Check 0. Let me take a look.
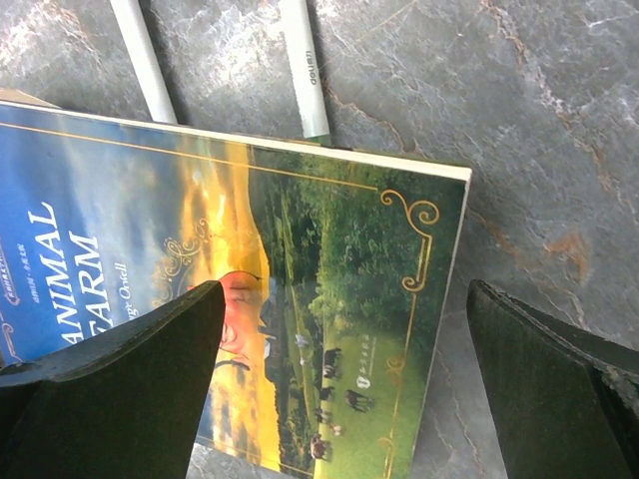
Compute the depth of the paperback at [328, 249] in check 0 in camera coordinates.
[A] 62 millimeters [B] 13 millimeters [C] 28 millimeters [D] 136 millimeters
[D]
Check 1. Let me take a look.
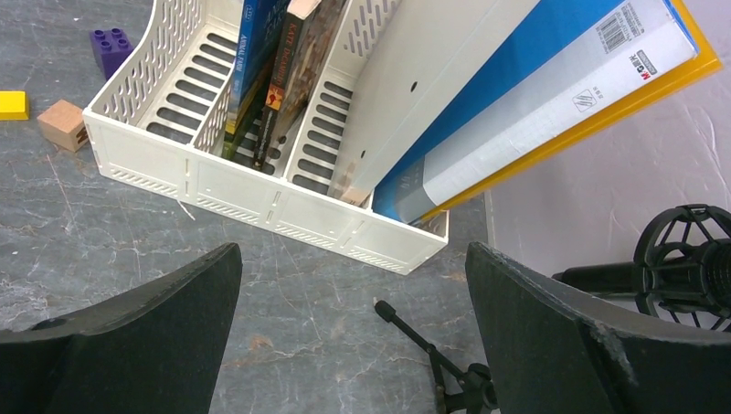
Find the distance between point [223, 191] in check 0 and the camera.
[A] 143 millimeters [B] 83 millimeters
[A]
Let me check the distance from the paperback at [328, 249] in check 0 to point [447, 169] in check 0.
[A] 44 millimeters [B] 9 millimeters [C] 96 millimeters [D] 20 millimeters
[A]
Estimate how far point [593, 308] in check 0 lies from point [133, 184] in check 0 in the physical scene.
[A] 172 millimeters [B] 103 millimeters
[A]
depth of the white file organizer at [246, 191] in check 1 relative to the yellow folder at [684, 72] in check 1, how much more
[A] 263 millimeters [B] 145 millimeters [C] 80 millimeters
[B]
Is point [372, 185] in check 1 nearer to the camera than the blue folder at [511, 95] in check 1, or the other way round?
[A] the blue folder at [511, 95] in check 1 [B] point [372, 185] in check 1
[A]
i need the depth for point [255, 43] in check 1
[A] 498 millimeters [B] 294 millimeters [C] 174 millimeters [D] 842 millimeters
[B]
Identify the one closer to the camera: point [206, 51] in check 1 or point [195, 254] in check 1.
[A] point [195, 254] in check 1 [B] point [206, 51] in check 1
[A]
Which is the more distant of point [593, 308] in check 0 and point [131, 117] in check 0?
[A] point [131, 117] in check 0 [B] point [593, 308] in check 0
[A]
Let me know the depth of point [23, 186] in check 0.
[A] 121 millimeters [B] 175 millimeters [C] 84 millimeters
[B]
